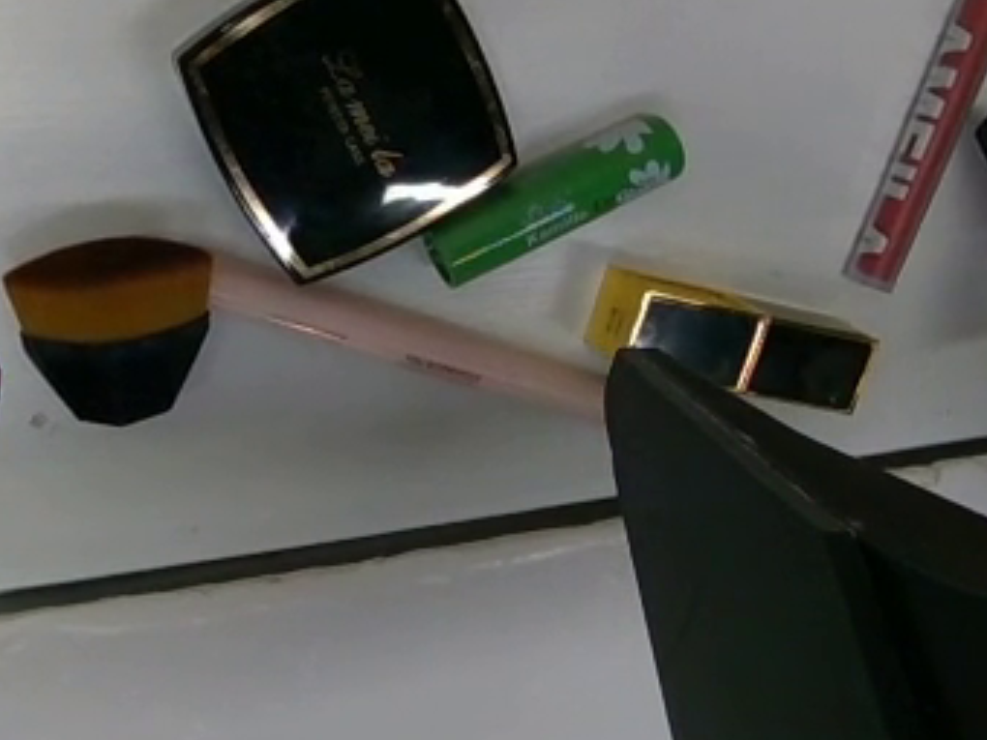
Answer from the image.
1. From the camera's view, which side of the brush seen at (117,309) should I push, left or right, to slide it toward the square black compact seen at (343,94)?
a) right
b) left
b)
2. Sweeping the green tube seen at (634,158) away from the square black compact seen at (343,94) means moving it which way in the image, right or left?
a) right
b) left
a)
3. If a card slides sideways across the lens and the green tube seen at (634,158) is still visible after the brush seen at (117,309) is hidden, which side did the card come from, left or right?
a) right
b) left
b)
